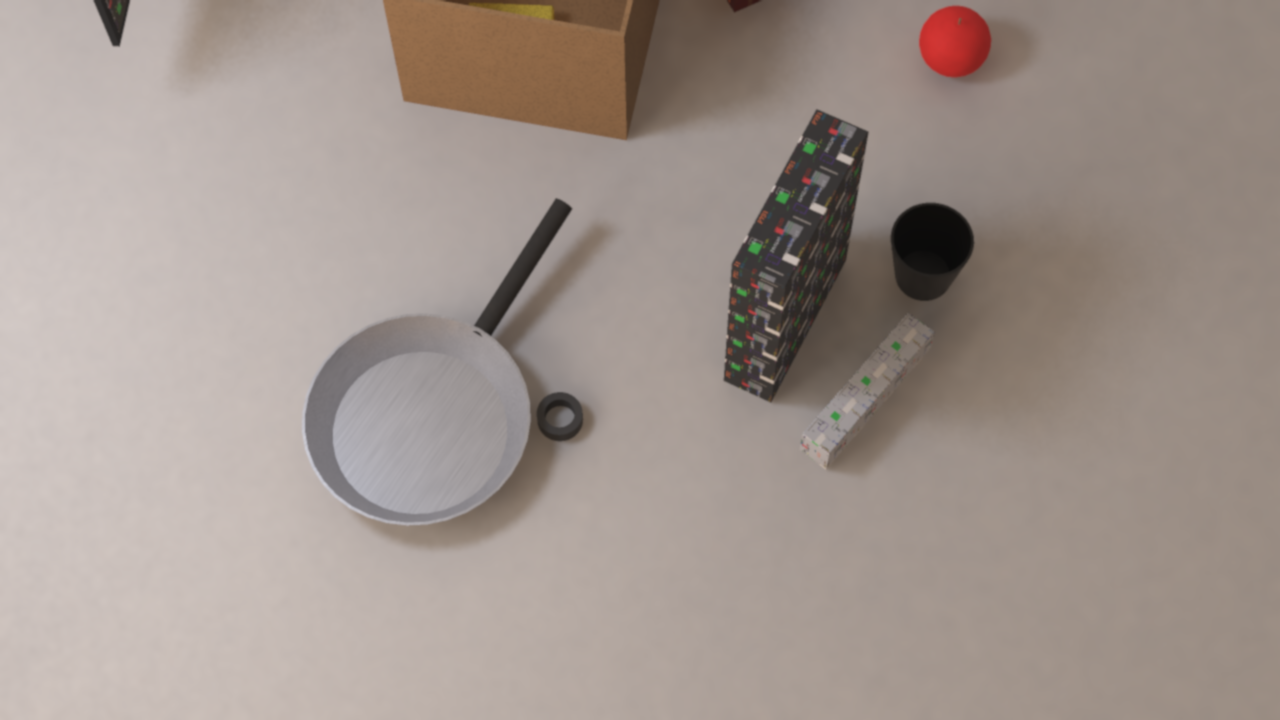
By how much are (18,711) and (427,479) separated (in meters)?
0.48

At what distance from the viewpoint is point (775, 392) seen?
2382 millimetres

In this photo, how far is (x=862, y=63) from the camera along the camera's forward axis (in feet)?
8.38

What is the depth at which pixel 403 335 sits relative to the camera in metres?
2.39

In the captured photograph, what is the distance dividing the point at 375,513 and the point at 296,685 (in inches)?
7.57

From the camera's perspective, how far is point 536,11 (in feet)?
8.35

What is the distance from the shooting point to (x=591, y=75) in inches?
94.50

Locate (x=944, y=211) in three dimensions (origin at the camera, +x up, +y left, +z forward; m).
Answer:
(0.159, -0.326, 2.387)

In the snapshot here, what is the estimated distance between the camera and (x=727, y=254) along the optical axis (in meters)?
2.46

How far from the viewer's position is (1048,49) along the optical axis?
2.56m

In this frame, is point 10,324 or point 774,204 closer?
point 774,204

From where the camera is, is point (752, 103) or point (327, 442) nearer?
point (327, 442)

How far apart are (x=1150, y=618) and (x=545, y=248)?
0.74m

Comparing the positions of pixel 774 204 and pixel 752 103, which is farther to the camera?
pixel 752 103

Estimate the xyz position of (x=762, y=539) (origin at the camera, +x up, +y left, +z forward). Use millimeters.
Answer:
(-187, -128, 2325)

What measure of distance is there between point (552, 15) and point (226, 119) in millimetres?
389

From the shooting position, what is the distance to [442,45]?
240.7 centimetres
